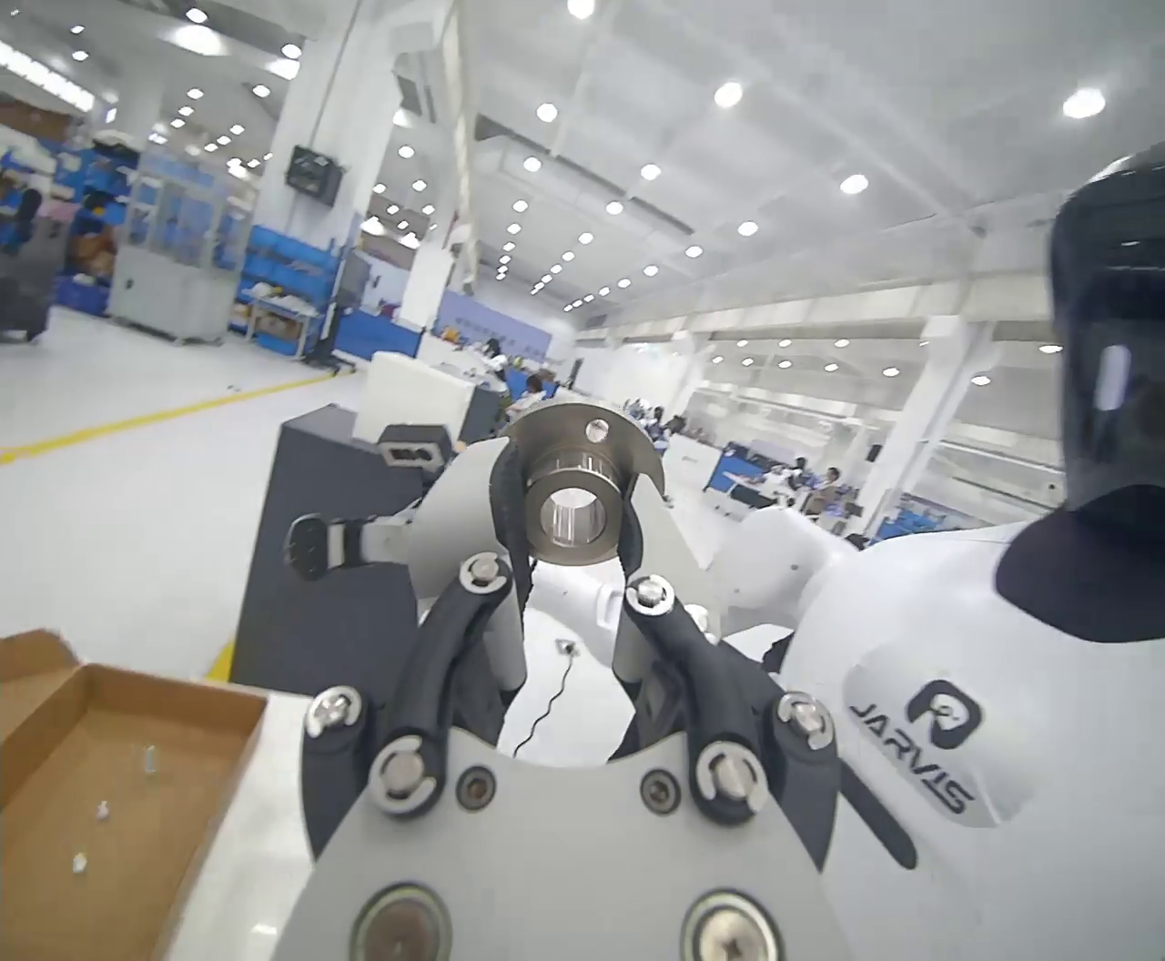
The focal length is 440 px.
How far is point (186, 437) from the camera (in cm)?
280.0
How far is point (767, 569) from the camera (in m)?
0.44
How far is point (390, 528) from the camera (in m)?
0.42
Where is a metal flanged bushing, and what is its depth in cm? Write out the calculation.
Location: (584, 455)
Edge pixels: (574, 402), (606, 558)
Apparent span = √((606 − 574)² + (558 − 402)²) = 159 px
Physical span ≈ 4.9 cm
Depth = focal length × physical span ÷ apparent span = 440 × 4.9 ÷ 159 = 13.6 cm
